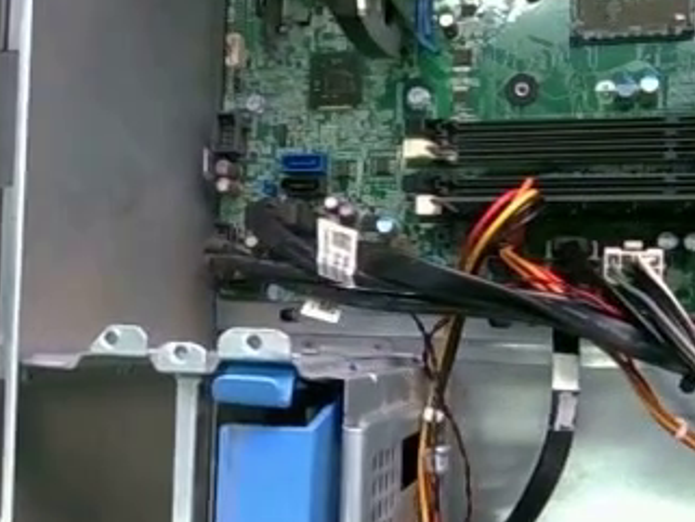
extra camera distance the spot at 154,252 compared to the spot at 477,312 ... 5 cm
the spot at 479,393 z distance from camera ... 33 cm
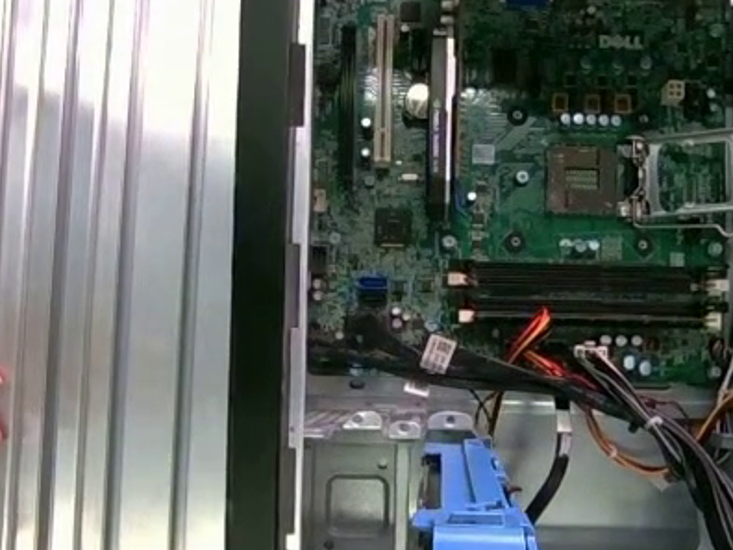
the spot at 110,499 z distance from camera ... 44 cm
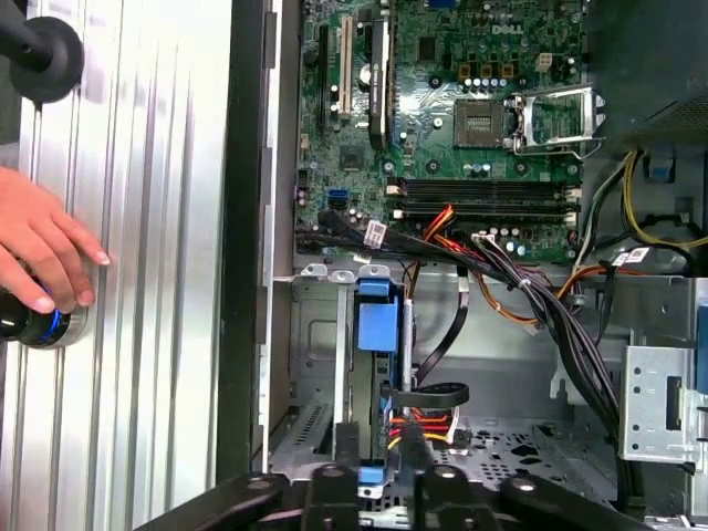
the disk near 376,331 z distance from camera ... 24 cm
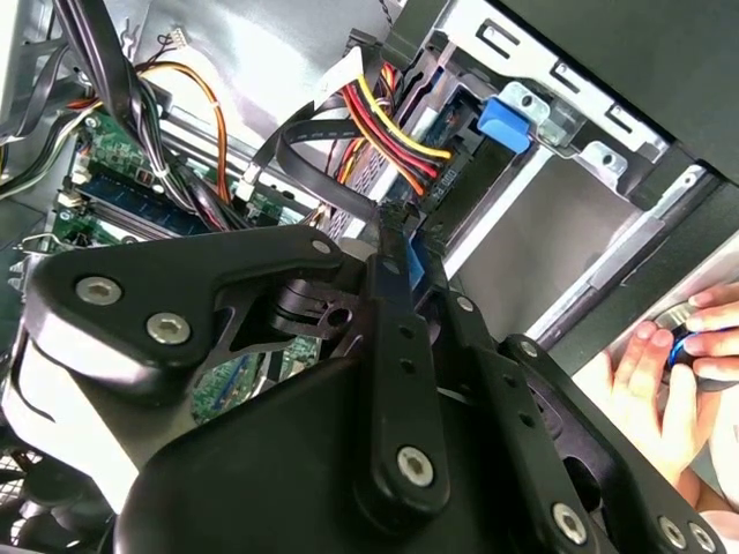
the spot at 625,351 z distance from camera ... 40 cm
